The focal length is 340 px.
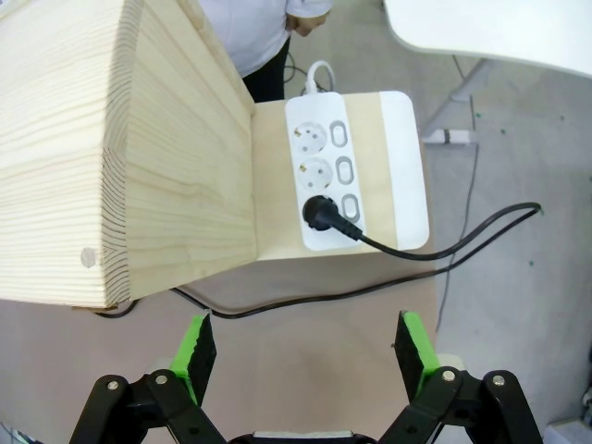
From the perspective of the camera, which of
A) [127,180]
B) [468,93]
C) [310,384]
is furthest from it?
[468,93]

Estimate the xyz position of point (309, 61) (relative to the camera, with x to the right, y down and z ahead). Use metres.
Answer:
(0.058, -0.766, 1.403)

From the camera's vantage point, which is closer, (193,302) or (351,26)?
(193,302)

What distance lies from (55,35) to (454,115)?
1531 millimetres

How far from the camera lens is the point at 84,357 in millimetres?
473

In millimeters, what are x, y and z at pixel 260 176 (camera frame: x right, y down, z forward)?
(-45, -65, 408)

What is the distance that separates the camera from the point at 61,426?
0.48 m

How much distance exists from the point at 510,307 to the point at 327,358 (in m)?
1.26

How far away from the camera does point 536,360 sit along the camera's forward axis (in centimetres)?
124.6

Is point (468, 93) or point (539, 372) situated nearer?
point (468, 93)

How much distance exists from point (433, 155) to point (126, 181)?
1408 mm

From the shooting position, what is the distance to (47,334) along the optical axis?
48.2 cm

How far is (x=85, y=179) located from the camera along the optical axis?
4.48 inches

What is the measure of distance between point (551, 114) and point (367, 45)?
3.328 ft

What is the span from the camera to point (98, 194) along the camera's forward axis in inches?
4.46

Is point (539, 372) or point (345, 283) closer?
point (345, 283)

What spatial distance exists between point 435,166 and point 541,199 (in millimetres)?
579

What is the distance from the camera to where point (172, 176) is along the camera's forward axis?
0.18 m

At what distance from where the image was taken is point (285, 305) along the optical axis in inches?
17.54

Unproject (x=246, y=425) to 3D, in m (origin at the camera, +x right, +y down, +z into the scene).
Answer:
(-0.076, 0.300, 0.445)

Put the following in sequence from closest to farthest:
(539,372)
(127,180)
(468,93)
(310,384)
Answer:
(127,180) < (310,384) < (468,93) < (539,372)

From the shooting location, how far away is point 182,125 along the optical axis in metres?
0.19

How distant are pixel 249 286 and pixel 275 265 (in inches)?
1.84
